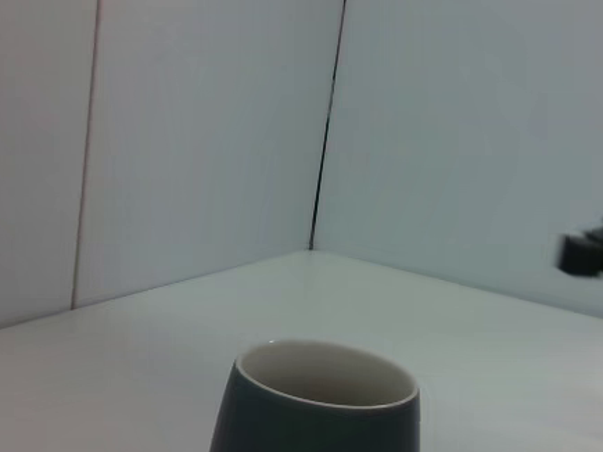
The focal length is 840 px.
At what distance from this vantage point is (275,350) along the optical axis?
1.275 feet

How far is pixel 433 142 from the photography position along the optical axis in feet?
3.084

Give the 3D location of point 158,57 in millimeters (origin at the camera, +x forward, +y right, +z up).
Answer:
(694, -118, 139)

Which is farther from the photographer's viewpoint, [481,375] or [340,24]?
[340,24]

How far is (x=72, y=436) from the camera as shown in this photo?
0.468 metres

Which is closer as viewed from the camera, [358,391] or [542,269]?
[358,391]

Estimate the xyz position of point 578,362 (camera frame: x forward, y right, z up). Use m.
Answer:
(0.718, 0.231, -0.114)

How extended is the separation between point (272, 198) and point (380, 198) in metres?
0.139

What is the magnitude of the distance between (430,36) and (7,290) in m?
0.536

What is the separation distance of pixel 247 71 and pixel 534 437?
1.432 feet

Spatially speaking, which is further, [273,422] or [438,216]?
[438,216]

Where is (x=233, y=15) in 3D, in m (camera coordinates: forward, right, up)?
(0.771, -0.062, 0.192)

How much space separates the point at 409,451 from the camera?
13.92 inches

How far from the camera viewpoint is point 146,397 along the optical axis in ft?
1.747

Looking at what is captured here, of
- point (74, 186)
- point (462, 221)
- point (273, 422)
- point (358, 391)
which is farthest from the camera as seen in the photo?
point (462, 221)

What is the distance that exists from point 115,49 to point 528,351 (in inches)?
16.70

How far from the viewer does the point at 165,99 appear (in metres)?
0.714

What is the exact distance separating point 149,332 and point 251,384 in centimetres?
33.4

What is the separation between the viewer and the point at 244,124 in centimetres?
82.9

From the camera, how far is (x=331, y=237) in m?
1.009

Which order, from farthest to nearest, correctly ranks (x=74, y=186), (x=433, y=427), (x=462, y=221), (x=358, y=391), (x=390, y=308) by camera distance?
(x=462, y=221) → (x=390, y=308) → (x=74, y=186) → (x=433, y=427) → (x=358, y=391)

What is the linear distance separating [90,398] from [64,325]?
14.3 centimetres

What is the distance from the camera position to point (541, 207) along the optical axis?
2.951 feet
